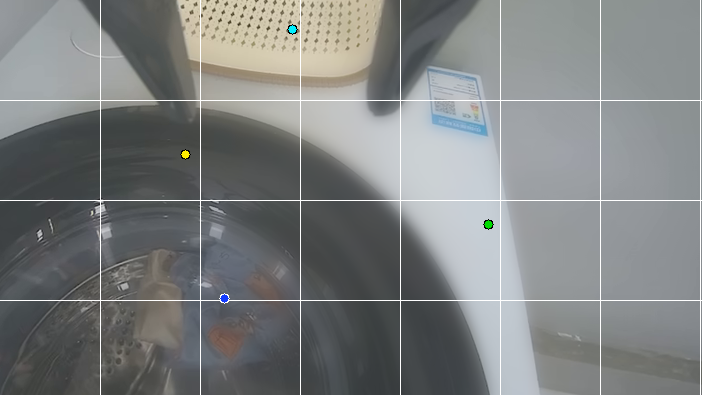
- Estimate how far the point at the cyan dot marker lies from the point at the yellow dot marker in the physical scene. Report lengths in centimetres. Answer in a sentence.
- The point at the yellow dot marker and the point at the cyan dot marker are 22.4 centimetres apart.
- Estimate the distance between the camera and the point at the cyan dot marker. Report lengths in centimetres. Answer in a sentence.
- The camera is separated from the point at the cyan dot marker by 49.4 centimetres.
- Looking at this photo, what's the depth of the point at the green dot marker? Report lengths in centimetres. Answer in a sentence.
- The distance between the lens and the point at the green dot marker is 43.8 centimetres.
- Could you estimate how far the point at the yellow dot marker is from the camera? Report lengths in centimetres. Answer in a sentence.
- Seen from the camera, the point at the yellow dot marker lies at a depth of 35.5 centimetres.
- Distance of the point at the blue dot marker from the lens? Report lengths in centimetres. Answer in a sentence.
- The point at the blue dot marker sits 39.8 centimetres from the camera.
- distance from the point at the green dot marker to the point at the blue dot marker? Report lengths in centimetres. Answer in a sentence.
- Measured in 3D, the distance from the point at the green dot marker to the point at the blue dot marker is 25.9 centimetres.
